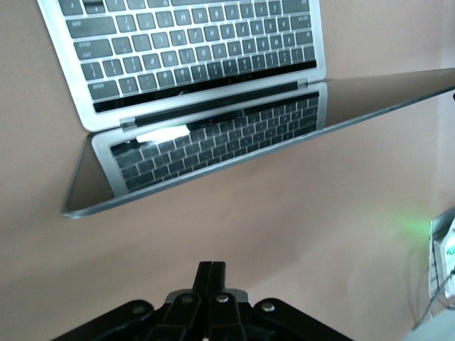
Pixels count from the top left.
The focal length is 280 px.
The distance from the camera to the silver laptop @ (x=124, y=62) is 270 millimetres.
